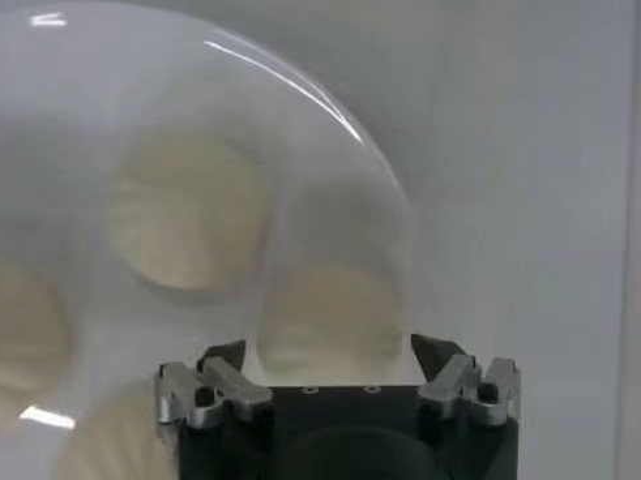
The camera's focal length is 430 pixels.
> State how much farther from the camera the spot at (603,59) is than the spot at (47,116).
It's 5.1 inches deeper.
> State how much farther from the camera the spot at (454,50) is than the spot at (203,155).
It's 2.5 inches deeper.
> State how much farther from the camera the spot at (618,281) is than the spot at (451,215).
It's 1.8 inches deeper.
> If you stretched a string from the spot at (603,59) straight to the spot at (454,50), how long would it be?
That's roughly 5.3 inches.
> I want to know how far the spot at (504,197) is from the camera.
The depth is 11.8 inches.
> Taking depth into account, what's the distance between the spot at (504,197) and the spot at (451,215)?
The distance is about 1.8 inches.
